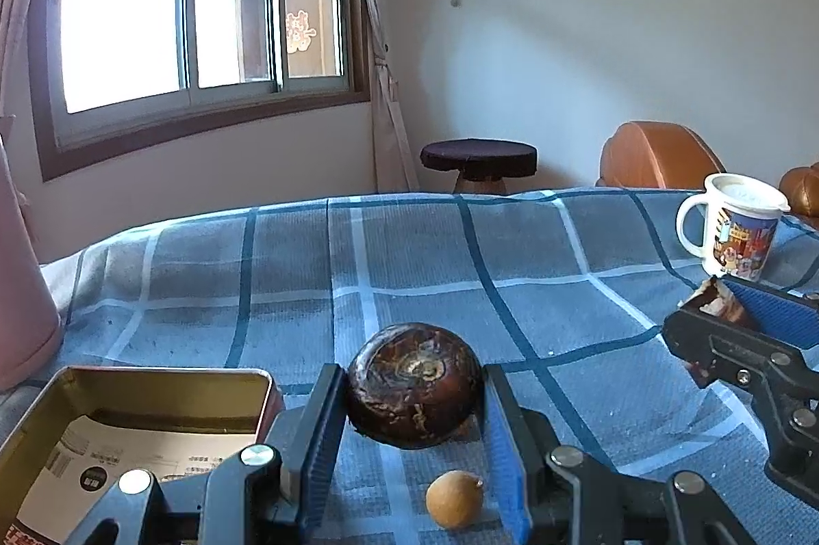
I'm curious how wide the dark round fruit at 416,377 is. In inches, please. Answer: about 1.4 in
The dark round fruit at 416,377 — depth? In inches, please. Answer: about 4.3 in
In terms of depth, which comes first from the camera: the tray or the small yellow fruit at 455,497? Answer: the small yellow fruit
